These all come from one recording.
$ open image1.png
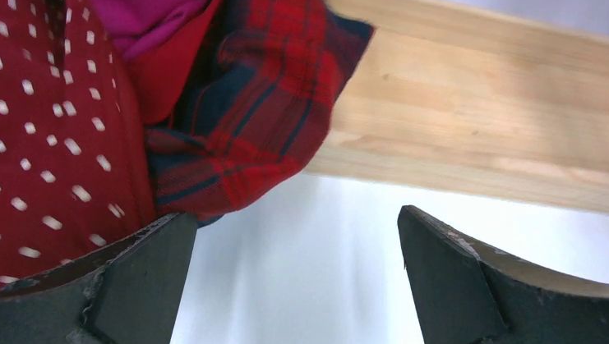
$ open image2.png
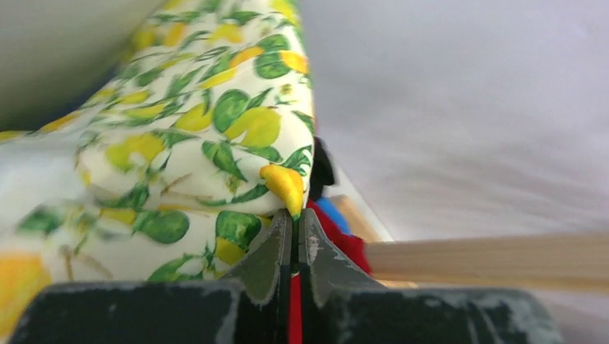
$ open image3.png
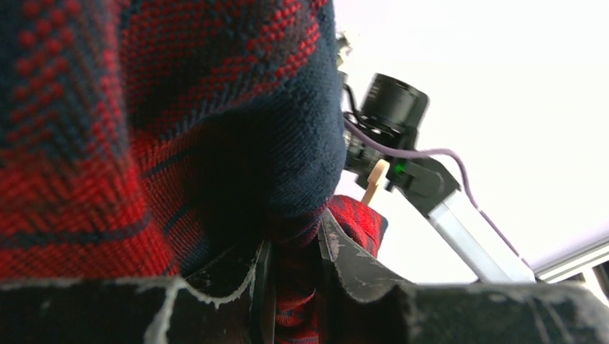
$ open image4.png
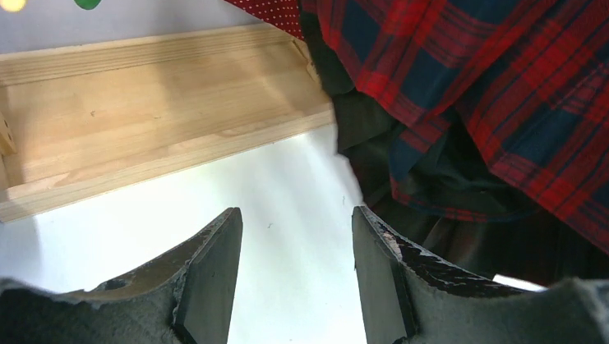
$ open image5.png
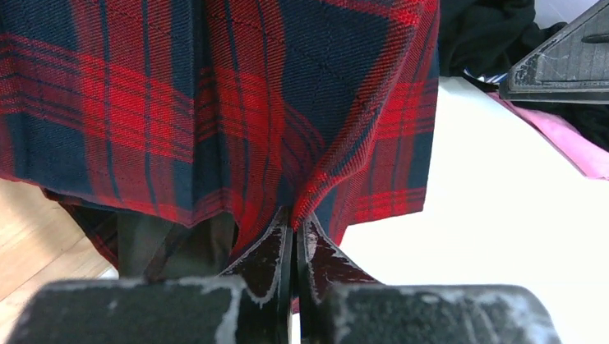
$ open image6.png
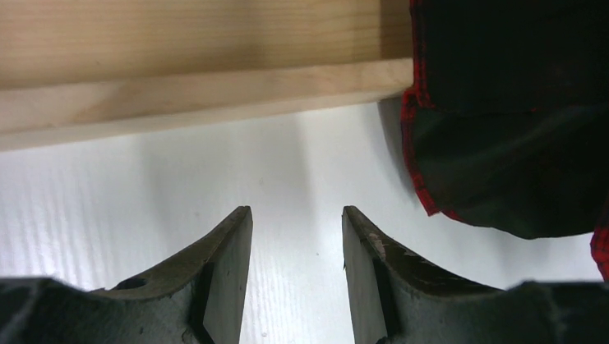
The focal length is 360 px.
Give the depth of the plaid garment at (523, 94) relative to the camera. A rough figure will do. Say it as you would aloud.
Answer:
Twenty centimetres
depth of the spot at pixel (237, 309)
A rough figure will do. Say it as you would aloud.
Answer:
Eleven centimetres
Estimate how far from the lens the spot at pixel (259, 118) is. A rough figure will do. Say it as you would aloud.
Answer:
Twenty-two centimetres
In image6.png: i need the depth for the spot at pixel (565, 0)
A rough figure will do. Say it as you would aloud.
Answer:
Nineteen centimetres
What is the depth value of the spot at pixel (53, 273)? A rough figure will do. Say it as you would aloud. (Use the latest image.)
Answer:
Seventeen centimetres
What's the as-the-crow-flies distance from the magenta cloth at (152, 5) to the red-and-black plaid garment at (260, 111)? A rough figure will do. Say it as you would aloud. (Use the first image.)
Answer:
Eleven centimetres
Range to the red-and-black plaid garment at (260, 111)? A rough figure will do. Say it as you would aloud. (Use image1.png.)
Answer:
Eighteen centimetres
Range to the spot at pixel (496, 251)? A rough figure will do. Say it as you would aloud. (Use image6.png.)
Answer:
Thirty-one centimetres
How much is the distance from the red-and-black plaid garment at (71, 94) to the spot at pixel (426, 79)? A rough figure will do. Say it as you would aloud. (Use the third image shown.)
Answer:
Eighty centimetres
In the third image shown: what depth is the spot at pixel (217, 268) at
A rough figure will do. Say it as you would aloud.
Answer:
Eight centimetres
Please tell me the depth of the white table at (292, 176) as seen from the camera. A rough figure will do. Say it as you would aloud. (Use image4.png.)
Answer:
Fifty-nine centimetres
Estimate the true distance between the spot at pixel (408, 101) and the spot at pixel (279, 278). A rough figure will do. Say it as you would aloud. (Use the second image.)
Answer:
Forty-seven centimetres
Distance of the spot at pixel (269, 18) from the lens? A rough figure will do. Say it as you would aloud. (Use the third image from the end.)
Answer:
Fifty-nine centimetres
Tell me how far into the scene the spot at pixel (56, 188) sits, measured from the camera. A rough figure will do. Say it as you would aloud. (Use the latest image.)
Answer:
Eighteen centimetres
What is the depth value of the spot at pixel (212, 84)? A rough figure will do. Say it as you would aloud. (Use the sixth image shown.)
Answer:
Sixteen centimetres
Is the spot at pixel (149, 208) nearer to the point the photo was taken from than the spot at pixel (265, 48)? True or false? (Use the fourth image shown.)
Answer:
True
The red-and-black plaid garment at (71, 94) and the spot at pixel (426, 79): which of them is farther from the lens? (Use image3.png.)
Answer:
The spot at pixel (426, 79)
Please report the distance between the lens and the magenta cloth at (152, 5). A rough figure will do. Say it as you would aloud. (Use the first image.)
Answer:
Twenty-two centimetres
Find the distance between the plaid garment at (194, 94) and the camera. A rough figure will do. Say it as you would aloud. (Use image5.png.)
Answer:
Sixteen centimetres
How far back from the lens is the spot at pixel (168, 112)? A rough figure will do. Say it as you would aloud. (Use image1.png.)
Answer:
Eighteen centimetres
